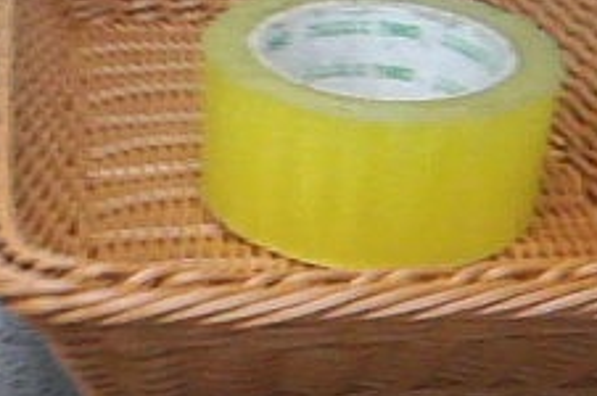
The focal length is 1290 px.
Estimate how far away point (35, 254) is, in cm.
28.7
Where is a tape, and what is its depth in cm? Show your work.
Location: (379, 130)
Opposite edges: (204, 126), (550, 126)
Apparent size = 550 − 204 = 346 px
Real size ≈ 10.3 cm
Depth = focal length × real size / apparent size = 1290 × 10.3 / 346 = 38.4 cm
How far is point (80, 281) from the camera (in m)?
0.282
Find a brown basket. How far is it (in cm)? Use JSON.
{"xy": [453, 331], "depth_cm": 29.7}
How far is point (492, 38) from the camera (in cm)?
41.6
